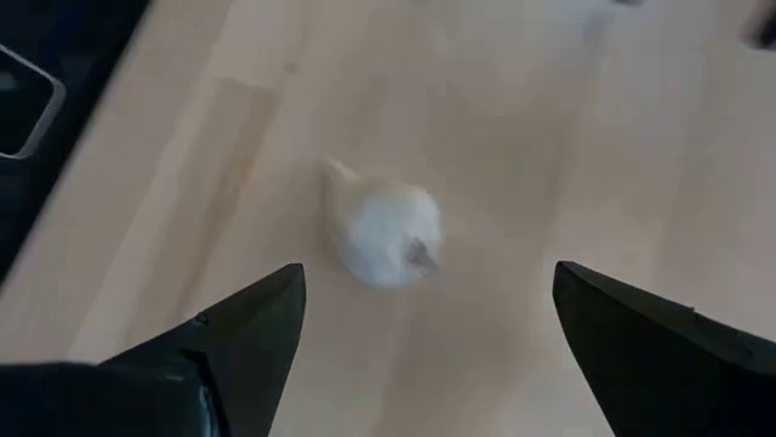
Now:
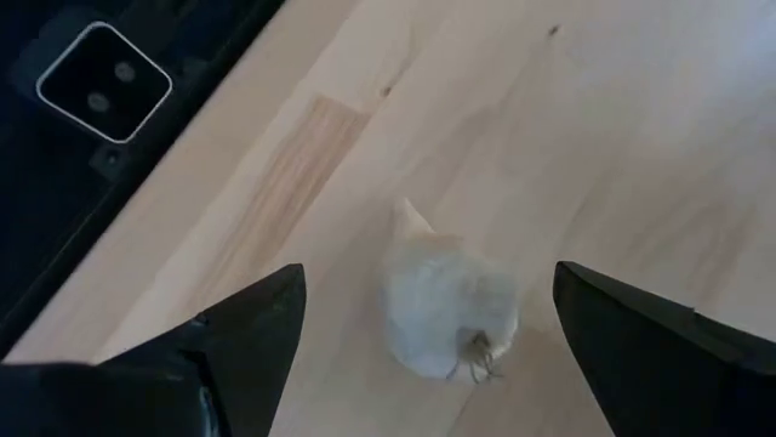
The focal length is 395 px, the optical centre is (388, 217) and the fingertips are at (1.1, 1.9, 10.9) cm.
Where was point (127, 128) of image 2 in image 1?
[20, 139]
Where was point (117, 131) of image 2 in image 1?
[9, 145]
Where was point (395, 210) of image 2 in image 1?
[327, 172]
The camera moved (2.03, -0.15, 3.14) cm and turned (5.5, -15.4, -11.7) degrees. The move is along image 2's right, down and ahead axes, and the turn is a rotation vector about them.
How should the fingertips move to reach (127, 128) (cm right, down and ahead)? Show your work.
In image 1: (20, 139)
Lens distortion: small
Corrected for the turn = (20, 139) rotated by (-5.5, 15.4, 11.7) degrees = (200, 138)
Shift in x = 200 - 127 = 73 px
Pixels from centre = 200 - 388 = -188 px
Depth = (focal length * move right - pixels from centre * move ahead) / shift = (395 * 2.03 - (-188) * 3.14) / 73 = (801.85 - (-590.32)) / 73 = 1392.17 / 73 = 19.1 cm
Right of the camera ≈ -12.8 cm
Down from the camera ≈ -4.4 cm
Offset = (right, down, depth) - fingertips = (-12.8, -4.4, 19.1) - (1.1, 1.9, 10.9) = (-13.9, -6.3, 8.2) cm
Between the fingers? no
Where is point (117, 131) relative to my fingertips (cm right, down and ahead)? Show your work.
In image 1: (9, 145)
Lens distortion: small
Corrected for the turn = (9, 145) rotated by (-5.5, 15.4, 11.7) degrees = (192, 141)
Shift in x = 192 - 117 = 75 px
Pixels from centre = 192 - 388 = -196 px
Depth = (focal length * move right - pixels from centre * move ahead) / shift = (395 * 2.03 - (-196) * 3.14) / 75 = (801.85 - (-615.44)) / 75 = 1417.29 / 75 = 18.9 cm
Right of the camera ≈ -13.2 cm
Down from the camera ≈ -4.2 cm
Offset = (right, down, depth) - fingertips = (-13.2, -4.2, 18.9) - (1.1, 1.9, 10.9) = (-14.3, -6.1, 8.0) cm
Between the fingers? no
